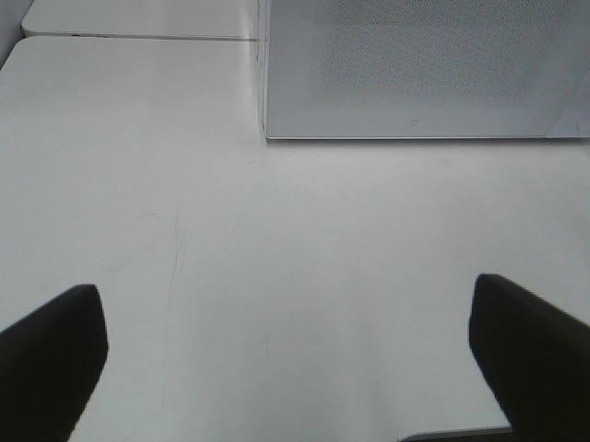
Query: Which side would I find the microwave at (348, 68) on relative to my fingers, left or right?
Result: right
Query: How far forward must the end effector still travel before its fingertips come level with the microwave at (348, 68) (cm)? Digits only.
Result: 37.8
